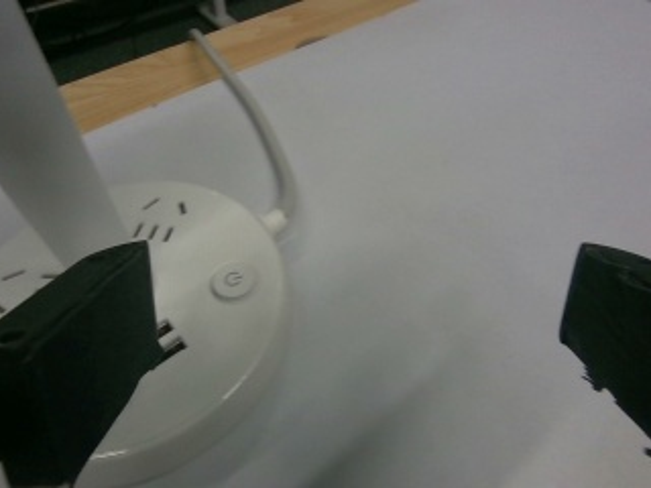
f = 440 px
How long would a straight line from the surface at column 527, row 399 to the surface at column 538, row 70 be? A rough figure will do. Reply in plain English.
Somewhere around 24 centimetres.

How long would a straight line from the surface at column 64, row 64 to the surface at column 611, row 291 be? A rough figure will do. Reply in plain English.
Somewhere around 198 centimetres.

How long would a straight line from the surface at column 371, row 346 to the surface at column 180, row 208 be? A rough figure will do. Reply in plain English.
Somewhere around 10 centimetres.

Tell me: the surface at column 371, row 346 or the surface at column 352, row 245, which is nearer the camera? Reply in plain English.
It looks like the surface at column 371, row 346 is nearer.

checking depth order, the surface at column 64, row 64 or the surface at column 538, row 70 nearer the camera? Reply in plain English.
The surface at column 538, row 70 is in front.

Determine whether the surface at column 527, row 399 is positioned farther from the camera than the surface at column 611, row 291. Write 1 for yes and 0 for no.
1

